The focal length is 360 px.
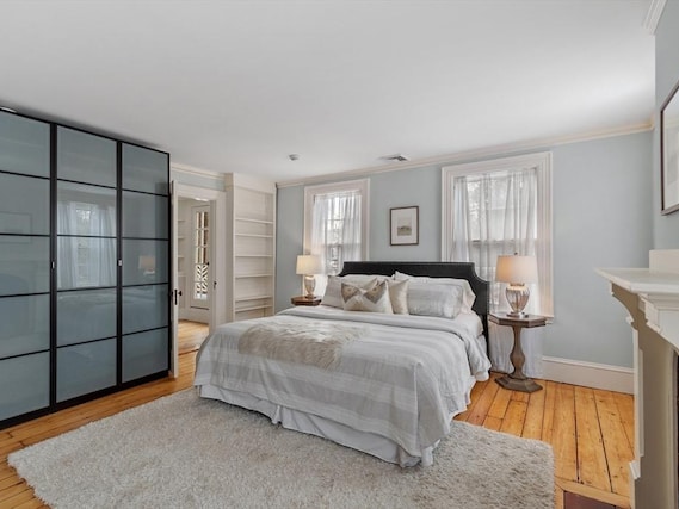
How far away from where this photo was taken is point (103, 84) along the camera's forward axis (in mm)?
2438

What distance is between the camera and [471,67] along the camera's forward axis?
222 cm

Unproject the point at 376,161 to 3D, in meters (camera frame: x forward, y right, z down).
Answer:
(4.38, 0.46, -1.14)

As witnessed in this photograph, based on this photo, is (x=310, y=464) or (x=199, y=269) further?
(x=199, y=269)

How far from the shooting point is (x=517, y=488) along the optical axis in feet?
6.31

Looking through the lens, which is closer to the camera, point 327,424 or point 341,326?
point 327,424

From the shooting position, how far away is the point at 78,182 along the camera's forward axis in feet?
10.4

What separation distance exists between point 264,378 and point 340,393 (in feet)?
2.14

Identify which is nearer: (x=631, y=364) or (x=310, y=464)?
(x=310, y=464)

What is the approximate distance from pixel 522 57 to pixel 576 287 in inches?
92.9

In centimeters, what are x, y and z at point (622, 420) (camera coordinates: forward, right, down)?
(272, 217, 127)

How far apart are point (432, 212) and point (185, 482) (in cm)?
350

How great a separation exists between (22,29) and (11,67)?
546mm

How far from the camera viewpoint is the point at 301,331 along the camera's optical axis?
2.75m

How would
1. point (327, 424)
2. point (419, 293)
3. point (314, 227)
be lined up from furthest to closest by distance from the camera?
point (314, 227), point (419, 293), point (327, 424)

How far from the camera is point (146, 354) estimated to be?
12.1 ft

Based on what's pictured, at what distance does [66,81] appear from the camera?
240cm

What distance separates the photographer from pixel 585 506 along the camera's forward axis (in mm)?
1773

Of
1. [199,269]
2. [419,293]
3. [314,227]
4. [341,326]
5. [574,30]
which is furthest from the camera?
[199,269]

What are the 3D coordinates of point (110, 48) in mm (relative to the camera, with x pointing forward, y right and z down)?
(2016, -1278, -1152)

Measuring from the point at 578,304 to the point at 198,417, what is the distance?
3548 millimetres

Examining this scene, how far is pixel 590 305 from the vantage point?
11.1ft

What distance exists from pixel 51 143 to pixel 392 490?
11.8 ft
